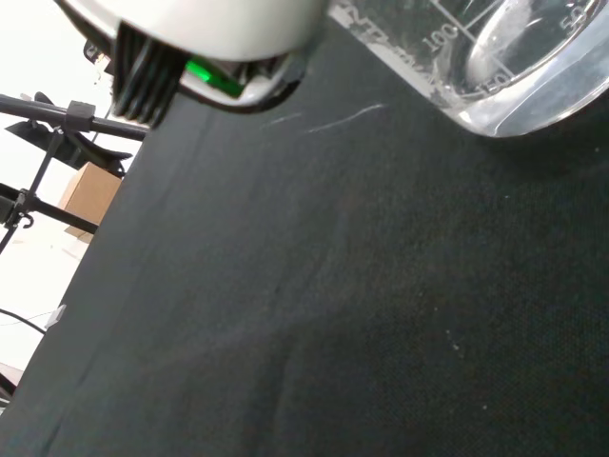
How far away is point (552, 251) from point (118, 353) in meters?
0.282

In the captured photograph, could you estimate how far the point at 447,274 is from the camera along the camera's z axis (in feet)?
0.478

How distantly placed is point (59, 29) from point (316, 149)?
5.048 m

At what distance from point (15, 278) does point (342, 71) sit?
104.72 inches

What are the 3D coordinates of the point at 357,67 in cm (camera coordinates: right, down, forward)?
(2.3, -7.4, 26.4)

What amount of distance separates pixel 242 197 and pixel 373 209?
4.99 inches

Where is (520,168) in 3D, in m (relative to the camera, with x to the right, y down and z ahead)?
(0.052, -0.015, 0.144)

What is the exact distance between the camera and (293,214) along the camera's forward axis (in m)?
0.240

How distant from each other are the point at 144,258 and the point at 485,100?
1.031ft

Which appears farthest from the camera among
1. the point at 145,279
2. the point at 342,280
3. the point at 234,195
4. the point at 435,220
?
the point at 145,279

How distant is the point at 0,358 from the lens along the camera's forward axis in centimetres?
240.9

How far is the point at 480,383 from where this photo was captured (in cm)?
12.1

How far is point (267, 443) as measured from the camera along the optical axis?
17.3 centimetres

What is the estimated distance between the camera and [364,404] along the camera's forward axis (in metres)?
0.147

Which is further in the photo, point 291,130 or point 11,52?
point 11,52

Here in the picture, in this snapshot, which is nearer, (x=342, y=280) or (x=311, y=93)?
(x=342, y=280)

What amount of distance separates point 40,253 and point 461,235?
8.899 ft

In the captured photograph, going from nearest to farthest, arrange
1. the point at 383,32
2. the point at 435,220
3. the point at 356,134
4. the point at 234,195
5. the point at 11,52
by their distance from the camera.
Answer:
1. the point at 383,32
2. the point at 435,220
3. the point at 356,134
4. the point at 234,195
5. the point at 11,52

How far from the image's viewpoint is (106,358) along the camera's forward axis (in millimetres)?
358

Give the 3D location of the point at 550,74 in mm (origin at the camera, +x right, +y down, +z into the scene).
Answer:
(55, -35, 133)

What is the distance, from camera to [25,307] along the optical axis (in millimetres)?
2612

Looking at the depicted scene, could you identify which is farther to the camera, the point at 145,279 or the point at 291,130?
the point at 145,279

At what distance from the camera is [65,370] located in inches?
16.90
